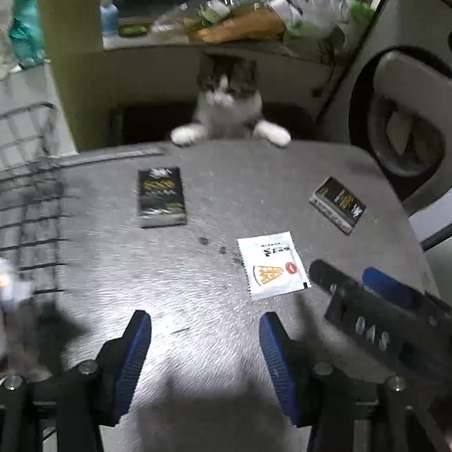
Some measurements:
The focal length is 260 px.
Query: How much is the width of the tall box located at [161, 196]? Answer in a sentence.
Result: The span of the tall box located at [161, 196] from edge to edge is 4.5 cm.
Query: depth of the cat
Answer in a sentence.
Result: The z-distance from the camera to the cat is 33.6 cm.
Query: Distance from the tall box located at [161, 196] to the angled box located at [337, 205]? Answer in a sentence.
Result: As the crow flies, the angled box located at [337, 205] to the tall box located at [161, 196] is 19.6 cm.
